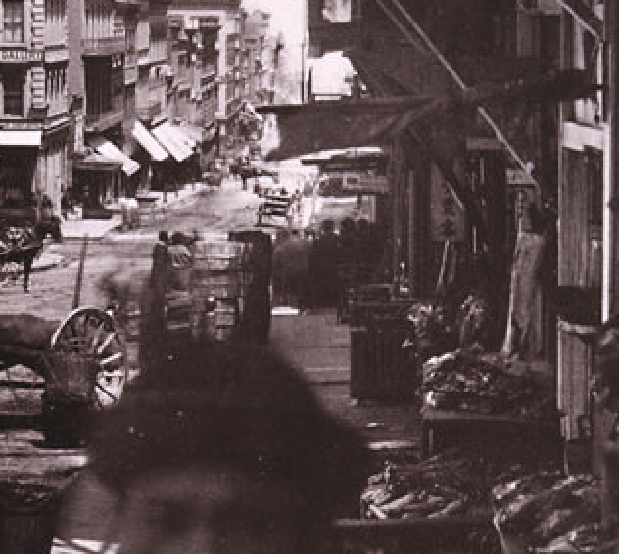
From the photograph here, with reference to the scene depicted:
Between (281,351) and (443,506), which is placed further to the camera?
(281,351)

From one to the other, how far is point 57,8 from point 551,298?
119 ft

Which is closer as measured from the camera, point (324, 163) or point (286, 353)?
point (286, 353)

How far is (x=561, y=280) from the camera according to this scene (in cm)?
1110

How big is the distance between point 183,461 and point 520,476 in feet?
11.5

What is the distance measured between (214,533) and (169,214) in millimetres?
24817

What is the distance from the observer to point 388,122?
8611mm

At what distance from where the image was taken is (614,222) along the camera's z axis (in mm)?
9123

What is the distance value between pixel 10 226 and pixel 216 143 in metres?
52.1

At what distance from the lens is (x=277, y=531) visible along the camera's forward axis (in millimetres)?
10844

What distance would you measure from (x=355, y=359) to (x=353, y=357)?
0.04 meters

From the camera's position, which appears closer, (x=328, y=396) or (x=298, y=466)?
(x=298, y=466)

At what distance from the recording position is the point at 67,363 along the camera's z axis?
12.5m

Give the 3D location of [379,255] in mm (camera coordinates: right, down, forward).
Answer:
(1139, -357, 24726)

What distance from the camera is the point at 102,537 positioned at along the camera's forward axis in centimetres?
1041

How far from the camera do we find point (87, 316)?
12.9m

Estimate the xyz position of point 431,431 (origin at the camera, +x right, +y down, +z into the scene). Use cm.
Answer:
(89, 113, 1106)

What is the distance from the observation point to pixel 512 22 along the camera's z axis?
572 inches

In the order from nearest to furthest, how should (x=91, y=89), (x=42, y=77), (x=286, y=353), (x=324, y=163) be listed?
(x=286, y=353) < (x=324, y=163) < (x=42, y=77) < (x=91, y=89)

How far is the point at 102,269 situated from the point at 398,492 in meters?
12.1

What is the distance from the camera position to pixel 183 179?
52.3 m

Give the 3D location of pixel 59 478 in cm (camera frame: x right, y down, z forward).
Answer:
(-182, 147, 1084)

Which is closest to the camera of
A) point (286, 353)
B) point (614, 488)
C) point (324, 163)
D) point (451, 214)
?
point (614, 488)
